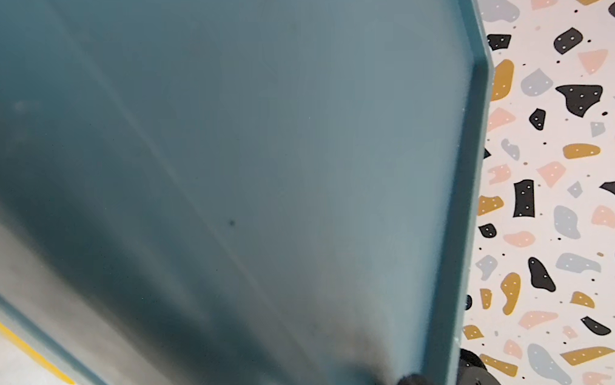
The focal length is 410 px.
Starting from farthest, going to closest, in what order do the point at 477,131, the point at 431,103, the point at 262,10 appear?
the point at 477,131, the point at 431,103, the point at 262,10

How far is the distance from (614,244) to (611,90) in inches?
7.29

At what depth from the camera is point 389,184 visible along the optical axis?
13.3 cm

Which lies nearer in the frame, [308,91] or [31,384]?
[308,91]

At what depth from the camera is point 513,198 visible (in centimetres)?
68.2

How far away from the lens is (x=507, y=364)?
2.495 ft

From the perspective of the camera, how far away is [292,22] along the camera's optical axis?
9.3cm

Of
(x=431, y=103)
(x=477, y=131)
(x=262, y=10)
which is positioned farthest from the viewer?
(x=477, y=131)

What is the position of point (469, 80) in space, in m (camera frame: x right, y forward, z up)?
(0.076, 0.230, 0.053)

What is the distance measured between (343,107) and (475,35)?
6.32 inches

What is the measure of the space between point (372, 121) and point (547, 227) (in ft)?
2.058

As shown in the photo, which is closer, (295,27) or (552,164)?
(295,27)

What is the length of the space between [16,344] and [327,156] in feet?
0.747

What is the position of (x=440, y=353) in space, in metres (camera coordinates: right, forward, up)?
(0.037, 0.143, -0.045)

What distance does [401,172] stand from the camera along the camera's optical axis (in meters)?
0.143

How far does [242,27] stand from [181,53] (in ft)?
0.061

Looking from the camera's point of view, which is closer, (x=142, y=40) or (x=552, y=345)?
(x=142, y=40)

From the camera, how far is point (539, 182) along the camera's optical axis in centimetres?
66.1

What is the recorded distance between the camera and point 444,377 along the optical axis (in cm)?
13.8

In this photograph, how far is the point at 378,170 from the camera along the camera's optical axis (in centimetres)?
12.7

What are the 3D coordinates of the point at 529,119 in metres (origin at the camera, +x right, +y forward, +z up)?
(0.280, 0.641, 0.094)

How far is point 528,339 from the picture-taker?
2.412 ft

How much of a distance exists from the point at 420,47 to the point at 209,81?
122mm
